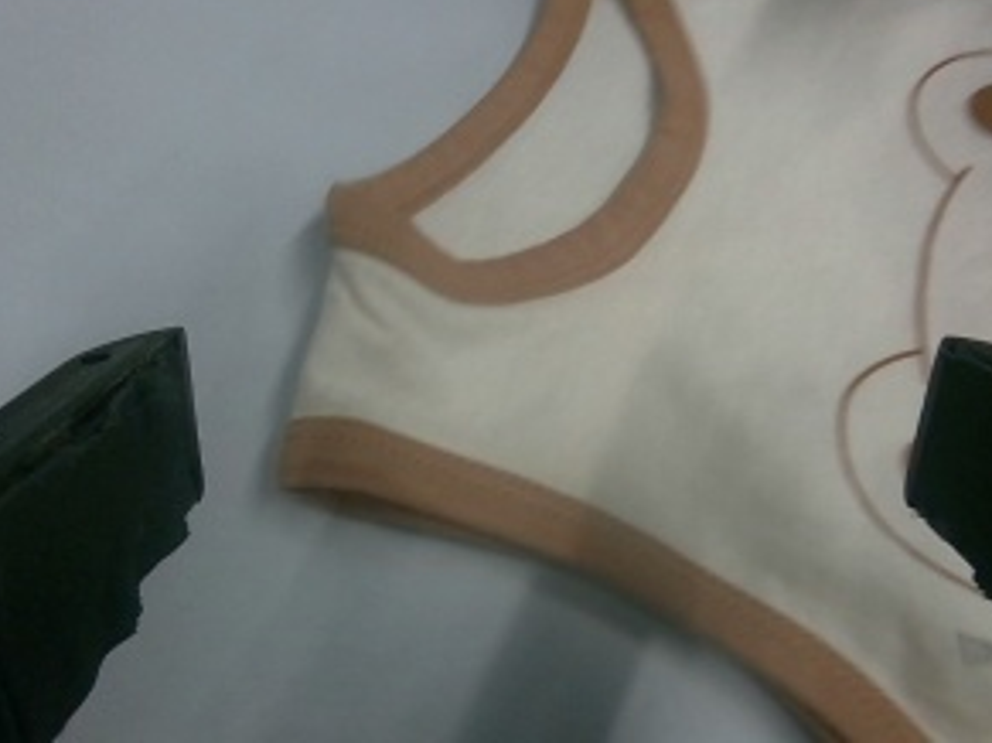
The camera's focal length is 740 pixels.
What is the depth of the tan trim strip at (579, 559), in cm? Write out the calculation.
Actual span ≈ 11.0 cm
Endpoints: (292, 429), (894, 702)
Apparent span = √((894 - 292)² + (702 - 429)²) = 661 px
Depth = focal length · actual span / apparent span = 740 · 11.0 / 661 = 12.3 cm
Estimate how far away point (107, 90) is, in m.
0.16
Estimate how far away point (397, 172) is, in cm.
16.2
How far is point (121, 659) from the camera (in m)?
0.12
